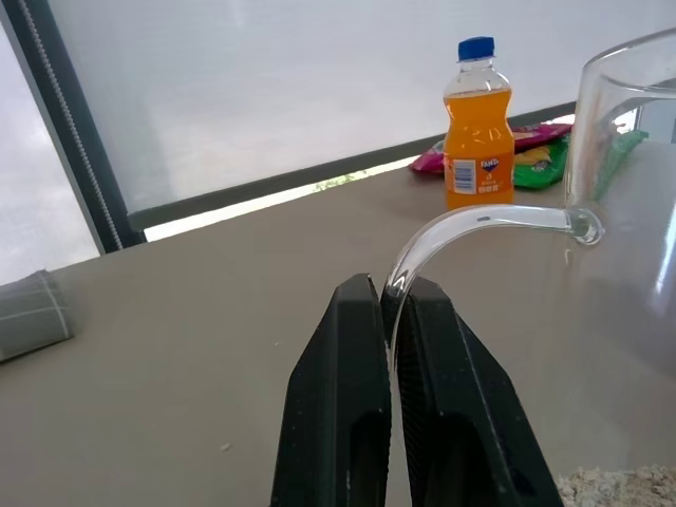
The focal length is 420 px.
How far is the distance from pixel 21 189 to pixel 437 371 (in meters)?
0.671

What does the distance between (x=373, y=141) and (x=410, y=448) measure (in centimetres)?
70.5

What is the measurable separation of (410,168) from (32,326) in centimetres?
47.1

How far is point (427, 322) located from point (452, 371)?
11 millimetres

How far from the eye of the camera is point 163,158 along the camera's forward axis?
0.605m

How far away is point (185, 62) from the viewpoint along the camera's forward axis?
58.3cm

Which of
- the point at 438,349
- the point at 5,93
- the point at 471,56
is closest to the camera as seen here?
the point at 438,349

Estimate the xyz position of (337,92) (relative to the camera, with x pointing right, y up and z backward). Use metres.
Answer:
(-0.003, 0.270, -0.684)

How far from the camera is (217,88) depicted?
23.98 inches

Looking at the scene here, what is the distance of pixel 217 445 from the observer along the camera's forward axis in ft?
0.630

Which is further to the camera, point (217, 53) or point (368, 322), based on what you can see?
point (217, 53)

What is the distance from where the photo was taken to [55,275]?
1.368 feet

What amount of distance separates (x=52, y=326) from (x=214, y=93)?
16.86 inches

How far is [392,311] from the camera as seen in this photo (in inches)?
3.29

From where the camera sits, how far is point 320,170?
70.1 centimetres

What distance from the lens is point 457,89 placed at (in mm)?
347

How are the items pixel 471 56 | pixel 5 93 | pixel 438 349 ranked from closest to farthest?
pixel 438 349
pixel 471 56
pixel 5 93

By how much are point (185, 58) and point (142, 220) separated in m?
0.238

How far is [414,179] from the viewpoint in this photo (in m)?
0.546

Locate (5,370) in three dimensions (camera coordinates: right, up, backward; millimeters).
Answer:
(-225, -77, -278)

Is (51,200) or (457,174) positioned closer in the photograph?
(457,174)

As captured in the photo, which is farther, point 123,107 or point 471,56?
point 123,107

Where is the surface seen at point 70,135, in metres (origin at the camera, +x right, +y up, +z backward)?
(-0.361, 0.163, -0.553)
